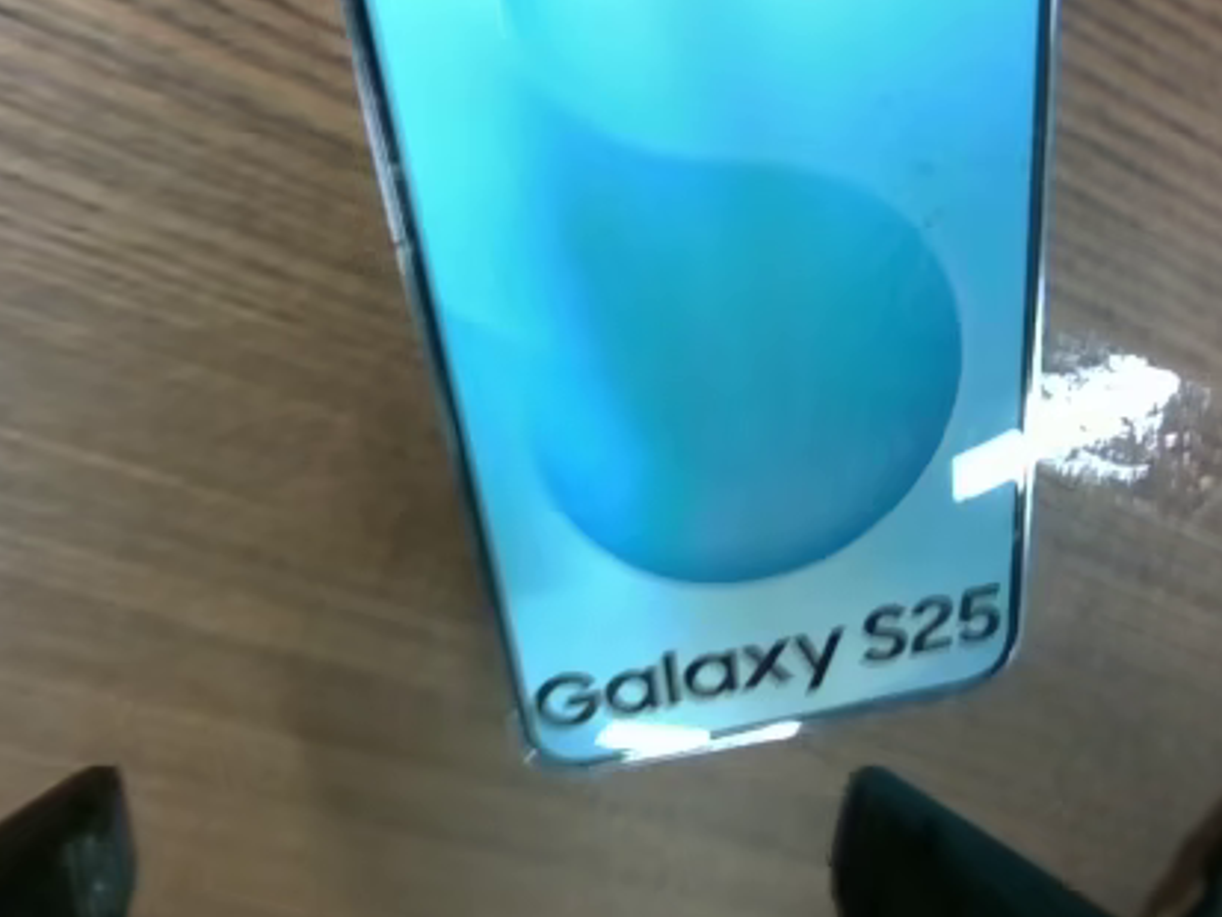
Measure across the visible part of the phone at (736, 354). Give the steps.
Physical size ≈ 7.1 cm
Endpoints: (430, 354), (1037, 354)
Apparent size = 1037 − 430 = 607 px
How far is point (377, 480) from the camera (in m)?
0.120
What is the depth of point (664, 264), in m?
0.103
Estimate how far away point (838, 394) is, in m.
0.111
